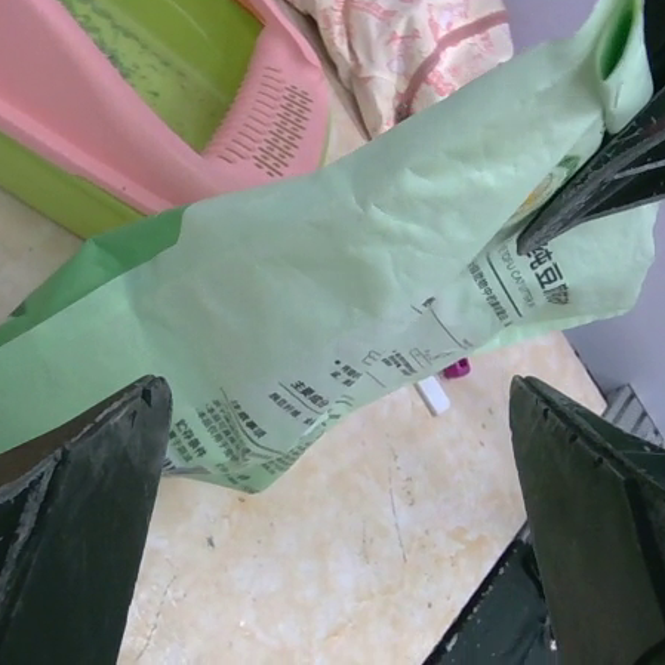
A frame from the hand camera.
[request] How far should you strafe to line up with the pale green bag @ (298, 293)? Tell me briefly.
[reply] Maybe 0.5 inches left.
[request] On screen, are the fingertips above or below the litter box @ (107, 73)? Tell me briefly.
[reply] In the photo, the fingertips are below the litter box @ (107, 73).
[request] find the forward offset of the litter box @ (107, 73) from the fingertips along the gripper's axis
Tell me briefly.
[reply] Still 9.6 inches.
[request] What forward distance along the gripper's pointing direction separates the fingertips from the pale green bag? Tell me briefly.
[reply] Approximately 1.8 inches.
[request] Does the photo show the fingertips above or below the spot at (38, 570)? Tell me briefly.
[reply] In the photo, the fingertips are above the spot at (38, 570).
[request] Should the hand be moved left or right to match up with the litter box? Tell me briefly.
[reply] Confirmed: left.
